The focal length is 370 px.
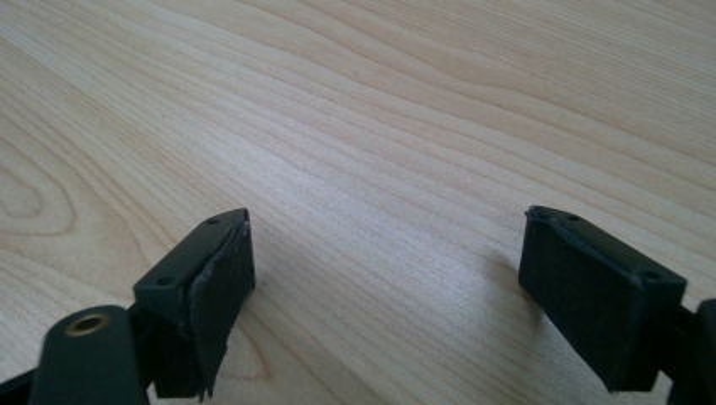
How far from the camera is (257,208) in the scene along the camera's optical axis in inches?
4.63

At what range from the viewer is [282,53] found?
0.153m

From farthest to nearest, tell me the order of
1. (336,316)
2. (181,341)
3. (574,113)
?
1. (574,113)
2. (336,316)
3. (181,341)

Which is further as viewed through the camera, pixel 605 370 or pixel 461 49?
pixel 461 49

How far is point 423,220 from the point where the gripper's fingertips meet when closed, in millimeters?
13

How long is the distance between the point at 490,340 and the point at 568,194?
2.22 inches

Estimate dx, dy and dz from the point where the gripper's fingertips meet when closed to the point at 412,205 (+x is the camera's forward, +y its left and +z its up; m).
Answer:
(0.006, -0.009, 0.008)

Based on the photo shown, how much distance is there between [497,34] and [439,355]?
0.447ft

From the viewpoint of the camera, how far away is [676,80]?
0.146 m

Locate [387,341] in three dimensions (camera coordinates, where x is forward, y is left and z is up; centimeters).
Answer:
(9.8, -0.8, -3.7)

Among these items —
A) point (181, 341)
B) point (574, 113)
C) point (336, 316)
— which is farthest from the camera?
point (574, 113)

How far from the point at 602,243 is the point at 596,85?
10.4cm

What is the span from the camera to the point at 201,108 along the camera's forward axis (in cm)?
13.8

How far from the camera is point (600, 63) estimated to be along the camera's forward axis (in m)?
0.150

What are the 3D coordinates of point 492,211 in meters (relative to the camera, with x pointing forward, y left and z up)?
(0.117, -0.043, -0.003)

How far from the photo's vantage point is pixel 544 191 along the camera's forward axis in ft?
0.396

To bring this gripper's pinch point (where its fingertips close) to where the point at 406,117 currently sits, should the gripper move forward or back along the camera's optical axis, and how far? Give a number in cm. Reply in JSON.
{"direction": "forward", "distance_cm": 2.4}

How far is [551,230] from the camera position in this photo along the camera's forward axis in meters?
0.080

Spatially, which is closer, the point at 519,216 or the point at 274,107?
the point at 519,216

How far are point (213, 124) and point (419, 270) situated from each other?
90 millimetres

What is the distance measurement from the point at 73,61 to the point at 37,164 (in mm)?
53

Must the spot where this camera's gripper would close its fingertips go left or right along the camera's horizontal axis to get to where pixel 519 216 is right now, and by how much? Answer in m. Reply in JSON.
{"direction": "right", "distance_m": 0.043}

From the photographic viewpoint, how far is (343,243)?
112 mm

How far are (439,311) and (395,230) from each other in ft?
0.089

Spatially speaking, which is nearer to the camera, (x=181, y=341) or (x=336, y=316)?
(x=181, y=341)

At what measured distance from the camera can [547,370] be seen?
0.311ft

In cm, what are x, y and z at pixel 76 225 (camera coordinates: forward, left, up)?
(11.4, 8.8, -0.7)
